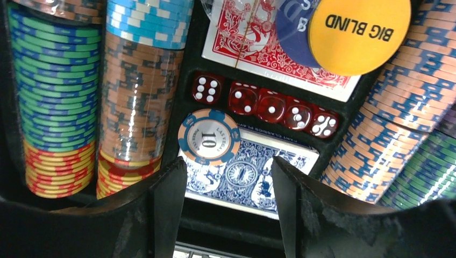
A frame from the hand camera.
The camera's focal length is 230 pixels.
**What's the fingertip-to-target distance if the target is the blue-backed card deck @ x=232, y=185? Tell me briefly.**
Close to 1.1 inches.

